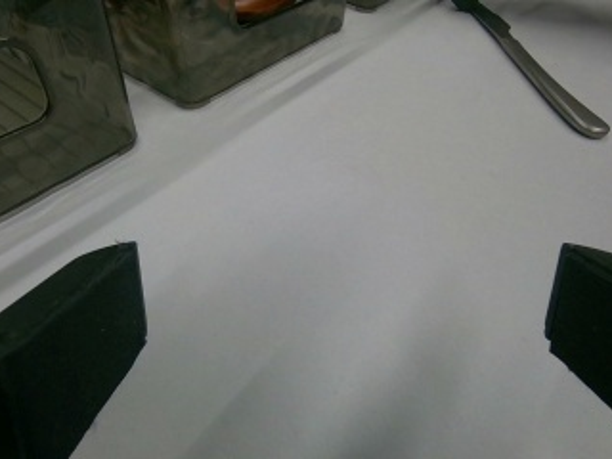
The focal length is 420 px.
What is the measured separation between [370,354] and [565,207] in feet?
0.425

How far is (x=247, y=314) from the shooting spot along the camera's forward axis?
0.488 ft

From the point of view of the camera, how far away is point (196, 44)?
20.0cm

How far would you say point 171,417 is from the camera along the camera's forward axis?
124mm

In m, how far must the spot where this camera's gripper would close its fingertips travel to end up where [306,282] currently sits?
0.049

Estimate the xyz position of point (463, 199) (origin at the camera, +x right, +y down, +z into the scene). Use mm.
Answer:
(75, -14, 197)

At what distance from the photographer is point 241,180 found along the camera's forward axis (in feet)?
0.631

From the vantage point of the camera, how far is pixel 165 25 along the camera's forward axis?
191 millimetres

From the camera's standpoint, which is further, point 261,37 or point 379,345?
point 261,37

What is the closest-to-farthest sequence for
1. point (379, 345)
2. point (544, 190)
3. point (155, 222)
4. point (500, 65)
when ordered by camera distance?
point (379, 345), point (155, 222), point (544, 190), point (500, 65)

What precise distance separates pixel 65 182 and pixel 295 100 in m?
0.127

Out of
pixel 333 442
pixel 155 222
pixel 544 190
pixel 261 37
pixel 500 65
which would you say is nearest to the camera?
pixel 333 442

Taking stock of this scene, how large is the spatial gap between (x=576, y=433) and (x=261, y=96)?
0.210 metres

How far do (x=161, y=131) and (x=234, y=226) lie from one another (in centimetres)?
7.5

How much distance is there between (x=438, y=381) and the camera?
0.455 ft

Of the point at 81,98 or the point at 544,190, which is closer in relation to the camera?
the point at 81,98

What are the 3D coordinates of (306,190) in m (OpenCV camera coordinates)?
(0.000, -0.018, 0.192)

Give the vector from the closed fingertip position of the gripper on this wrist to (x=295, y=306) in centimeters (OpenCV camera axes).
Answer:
(-1.4, 2.1, 3.9)

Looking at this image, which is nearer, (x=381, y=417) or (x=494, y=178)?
(x=381, y=417)

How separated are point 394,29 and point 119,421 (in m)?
0.305

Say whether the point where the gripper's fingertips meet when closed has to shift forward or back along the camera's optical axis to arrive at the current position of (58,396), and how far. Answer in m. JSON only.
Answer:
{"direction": "back", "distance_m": 0.052}

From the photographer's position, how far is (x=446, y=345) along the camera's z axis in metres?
0.147

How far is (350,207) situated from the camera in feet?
0.615

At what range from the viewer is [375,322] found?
0.151 meters

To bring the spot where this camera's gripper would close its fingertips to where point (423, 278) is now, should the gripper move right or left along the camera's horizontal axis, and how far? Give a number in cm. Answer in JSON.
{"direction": "right", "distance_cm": 3.7}

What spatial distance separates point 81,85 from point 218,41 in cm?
7.5

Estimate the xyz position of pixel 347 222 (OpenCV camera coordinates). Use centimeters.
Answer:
(1.8, -0.3, 18.1)
